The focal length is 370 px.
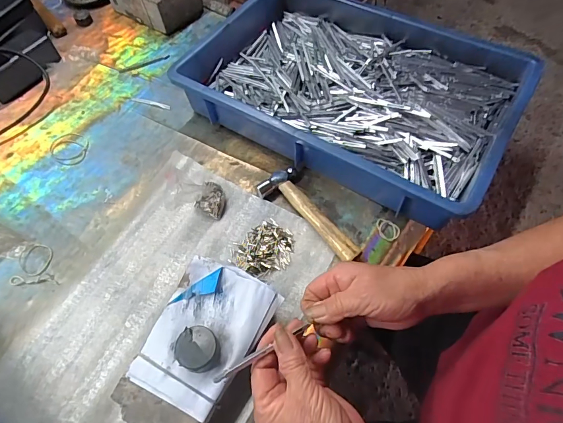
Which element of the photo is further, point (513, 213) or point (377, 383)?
point (513, 213)

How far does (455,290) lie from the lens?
31.0cm

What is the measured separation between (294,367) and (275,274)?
0.520 ft

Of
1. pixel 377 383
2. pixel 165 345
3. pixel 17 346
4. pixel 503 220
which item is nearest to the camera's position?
pixel 165 345

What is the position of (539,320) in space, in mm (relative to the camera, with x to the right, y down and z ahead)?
(171, 73, 249)

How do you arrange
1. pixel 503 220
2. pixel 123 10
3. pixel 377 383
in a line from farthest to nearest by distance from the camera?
pixel 503 220 → pixel 377 383 → pixel 123 10

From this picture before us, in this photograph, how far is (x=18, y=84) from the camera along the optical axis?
0.583m

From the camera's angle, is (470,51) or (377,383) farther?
(377,383)

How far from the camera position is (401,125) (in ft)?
1.575

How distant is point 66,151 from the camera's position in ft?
1.777

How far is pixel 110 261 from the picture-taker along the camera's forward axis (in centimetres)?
44.4

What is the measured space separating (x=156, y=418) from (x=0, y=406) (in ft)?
0.560

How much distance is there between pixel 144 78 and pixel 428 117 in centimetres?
45.0

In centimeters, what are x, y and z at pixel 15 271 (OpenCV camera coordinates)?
(-32.0, 7.3, 44.4)

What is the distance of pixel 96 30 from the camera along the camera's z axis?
0.683 m

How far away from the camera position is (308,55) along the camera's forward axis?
1.887 ft

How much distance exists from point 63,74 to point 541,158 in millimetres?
1219

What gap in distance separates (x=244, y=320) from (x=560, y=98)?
1298 mm

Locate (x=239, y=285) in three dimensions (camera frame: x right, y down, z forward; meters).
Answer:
(-0.044, 0.077, 0.386)

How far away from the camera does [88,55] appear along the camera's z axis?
640mm

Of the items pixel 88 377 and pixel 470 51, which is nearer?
pixel 88 377

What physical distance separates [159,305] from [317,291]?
0.188 m

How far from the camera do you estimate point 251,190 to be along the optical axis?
0.501m
